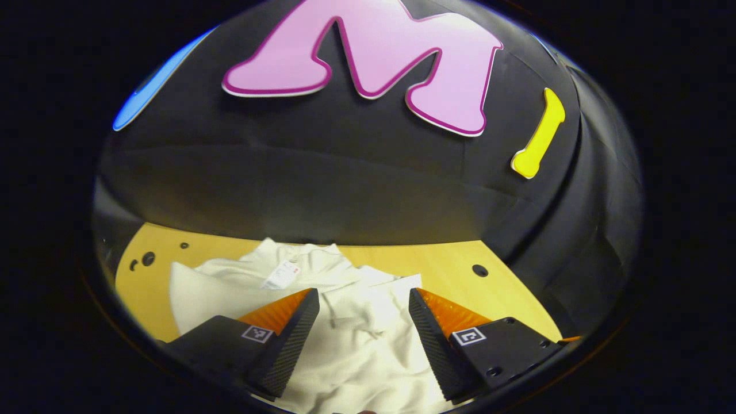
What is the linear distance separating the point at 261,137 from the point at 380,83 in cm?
14.9

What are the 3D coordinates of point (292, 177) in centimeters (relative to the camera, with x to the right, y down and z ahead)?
(-9.9, -5.2, 22.8)

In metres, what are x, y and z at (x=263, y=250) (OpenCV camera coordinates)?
(-0.206, 0.086, 0.318)

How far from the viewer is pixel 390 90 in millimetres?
159

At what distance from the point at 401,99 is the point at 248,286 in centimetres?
38.2

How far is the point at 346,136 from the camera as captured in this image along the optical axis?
7.71 inches

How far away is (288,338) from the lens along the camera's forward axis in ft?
0.210

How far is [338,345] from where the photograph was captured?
190mm

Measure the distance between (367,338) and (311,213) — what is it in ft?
0.785

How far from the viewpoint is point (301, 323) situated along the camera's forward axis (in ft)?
0.285

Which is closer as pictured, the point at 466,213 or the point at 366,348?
the point at 366,348

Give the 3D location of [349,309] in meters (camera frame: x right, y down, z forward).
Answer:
(-0.027, 0.169, 0.247)

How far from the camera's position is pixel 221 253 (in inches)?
11.26

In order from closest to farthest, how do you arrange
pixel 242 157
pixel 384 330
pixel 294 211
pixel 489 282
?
pixel 242 157 < pixel 384 330 < pixel 294 211 < pixel 489 282

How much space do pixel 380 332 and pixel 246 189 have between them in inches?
12.14

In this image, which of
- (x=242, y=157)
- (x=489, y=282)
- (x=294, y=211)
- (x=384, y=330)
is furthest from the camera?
(x=489, y=282)

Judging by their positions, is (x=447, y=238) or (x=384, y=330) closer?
(x=384, y=330)

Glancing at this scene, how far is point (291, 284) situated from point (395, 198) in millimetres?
241

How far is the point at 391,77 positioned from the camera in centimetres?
14.3

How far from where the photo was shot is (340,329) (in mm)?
215

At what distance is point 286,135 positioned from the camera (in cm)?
18.0

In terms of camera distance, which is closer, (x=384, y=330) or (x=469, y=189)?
(x=384, y=330)

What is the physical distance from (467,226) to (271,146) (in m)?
0.433
